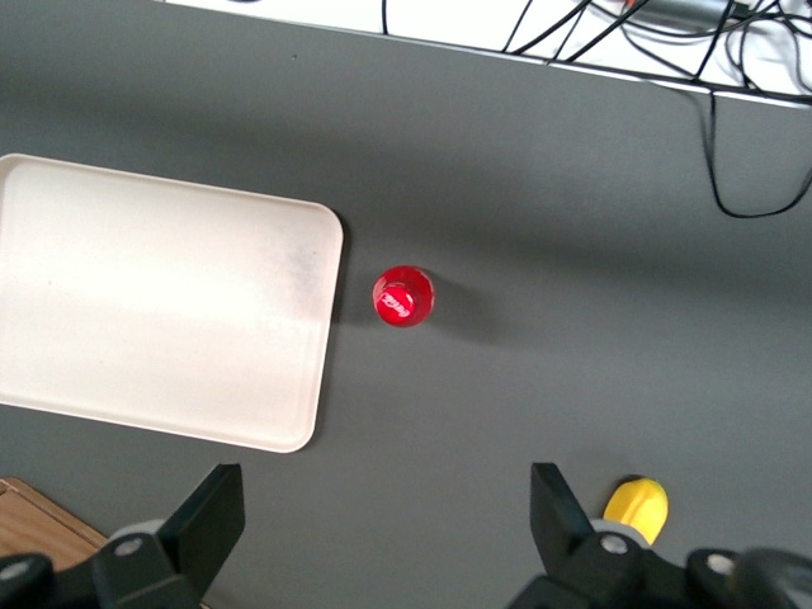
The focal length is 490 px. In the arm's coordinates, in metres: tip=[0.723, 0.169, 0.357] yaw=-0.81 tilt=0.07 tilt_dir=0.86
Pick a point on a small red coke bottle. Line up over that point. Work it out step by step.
Small red coke bottle: at (404, 291)
Spot straight below the gripper: (407, 333)
Offset right in the picture: about 0.003 m
Offset up in the picture: about 0.051 m
Picture right, in the arm's axes = (cos(yaw), sin(yaw)) = (cos(-0.81), sin(-0.81)) = (0.689, -0.724)
Picture up, in the arm's axes = (-sin(yaw), cos(yaw)) = (0.724, 0.689)
Move = offset right * picture right + offset up * picture up = 0.003 * (0.689, -0.724) + 0.051 * (0.724, 0.689) = (0.039, 0.033) m
Target = tip + move = (0.723, 0.169) + (0.039, 0.033) = (0.762, 0.202) m
Distance to move = sqrt(0.039^2 + 0.033^2) = 0.051 m
Lined up before moving (within 0.02 m)? 0.051 >= 0.02, so no
